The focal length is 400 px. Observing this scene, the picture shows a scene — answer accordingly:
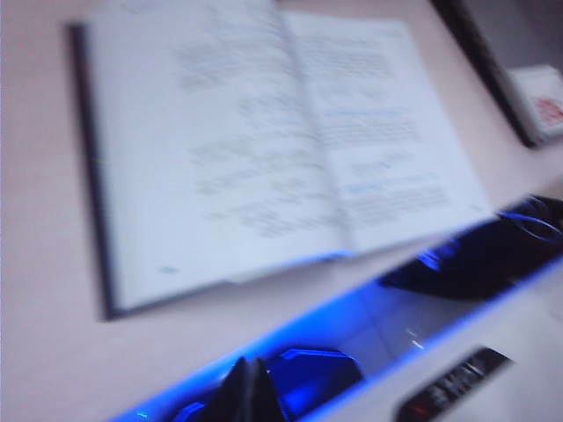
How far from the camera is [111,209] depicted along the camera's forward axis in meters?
0.290

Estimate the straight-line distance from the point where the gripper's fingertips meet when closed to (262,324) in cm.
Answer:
21.1

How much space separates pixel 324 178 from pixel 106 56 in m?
0.207

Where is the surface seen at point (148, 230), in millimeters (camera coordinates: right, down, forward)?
(-99, 13, 282)

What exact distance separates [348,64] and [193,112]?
192 millimetres

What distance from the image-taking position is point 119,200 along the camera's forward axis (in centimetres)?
29.2

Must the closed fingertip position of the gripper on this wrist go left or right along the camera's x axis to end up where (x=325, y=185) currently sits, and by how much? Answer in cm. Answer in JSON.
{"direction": "right", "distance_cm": 3.7}

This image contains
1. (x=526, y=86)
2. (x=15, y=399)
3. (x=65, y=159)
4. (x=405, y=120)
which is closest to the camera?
(x=15, y=399)

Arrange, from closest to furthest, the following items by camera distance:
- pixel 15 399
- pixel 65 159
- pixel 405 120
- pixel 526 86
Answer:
1. pixel 15 399
2. pixel 65 159
3. pixel 405 120
4. pixel 526 86

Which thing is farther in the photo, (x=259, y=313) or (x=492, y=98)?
(x=492, y=98)

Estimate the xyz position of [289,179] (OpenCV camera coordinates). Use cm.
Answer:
(0.1, -2.4, 28.9)

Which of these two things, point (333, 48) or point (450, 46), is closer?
point (333, 48)

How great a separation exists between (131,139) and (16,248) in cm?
10.8

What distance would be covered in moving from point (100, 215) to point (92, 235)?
15 mm

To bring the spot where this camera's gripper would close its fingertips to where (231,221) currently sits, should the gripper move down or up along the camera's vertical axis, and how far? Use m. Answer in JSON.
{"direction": "up", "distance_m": 0.031}

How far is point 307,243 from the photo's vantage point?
10.92 inches

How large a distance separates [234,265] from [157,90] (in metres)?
0.156

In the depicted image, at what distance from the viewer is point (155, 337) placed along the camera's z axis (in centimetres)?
27.4

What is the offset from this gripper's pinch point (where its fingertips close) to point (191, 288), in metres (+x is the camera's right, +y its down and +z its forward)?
(-0.056, 0.014, 0.174)

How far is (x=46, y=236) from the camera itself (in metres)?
0.276

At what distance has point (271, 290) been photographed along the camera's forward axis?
1.025 feet

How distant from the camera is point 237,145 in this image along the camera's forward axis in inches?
11.56

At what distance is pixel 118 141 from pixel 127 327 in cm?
13.9

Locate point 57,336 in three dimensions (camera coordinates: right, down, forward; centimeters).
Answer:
(-14.8, 7.9, 25.6)

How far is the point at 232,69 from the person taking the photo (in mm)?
315

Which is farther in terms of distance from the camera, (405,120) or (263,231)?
(405,120)

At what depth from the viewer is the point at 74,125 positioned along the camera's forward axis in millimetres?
312
